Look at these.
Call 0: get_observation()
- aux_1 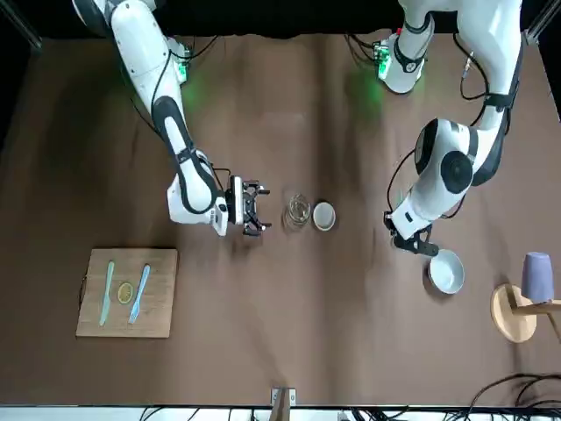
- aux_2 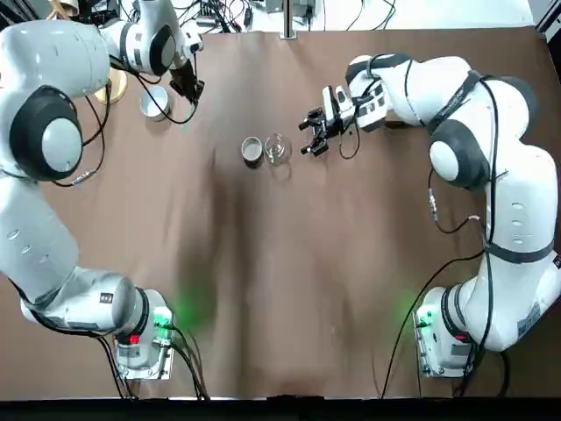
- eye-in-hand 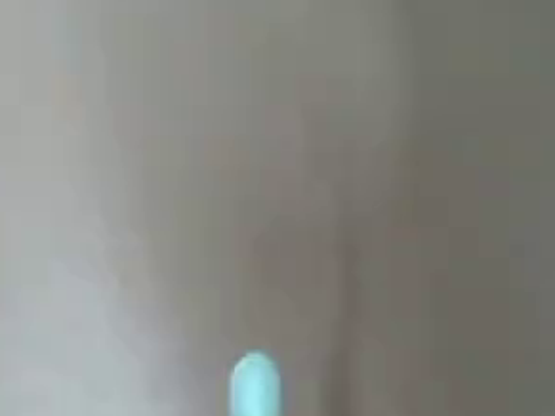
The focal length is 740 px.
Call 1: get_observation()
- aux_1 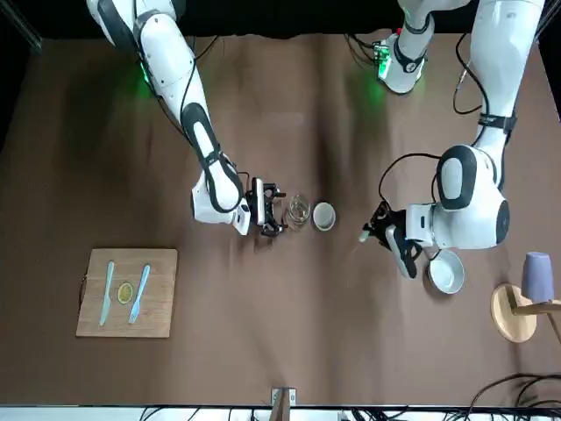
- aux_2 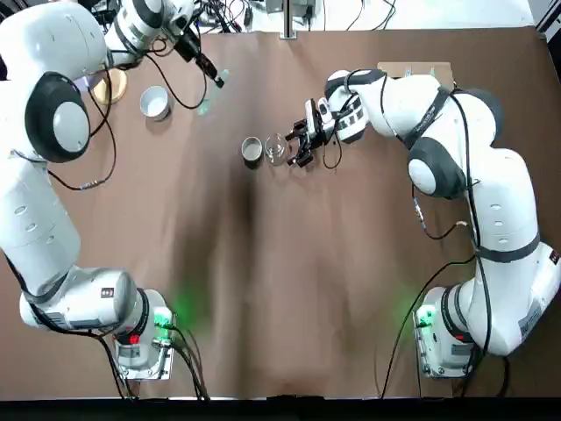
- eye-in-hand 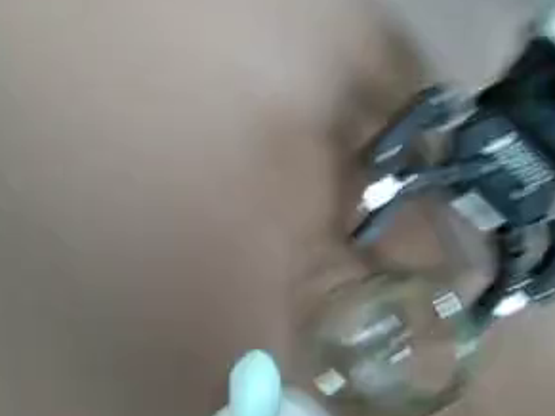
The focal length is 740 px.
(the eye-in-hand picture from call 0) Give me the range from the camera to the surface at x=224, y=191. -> ~27.7 cm
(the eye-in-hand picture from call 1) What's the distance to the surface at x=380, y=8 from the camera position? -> ~53.1 cm
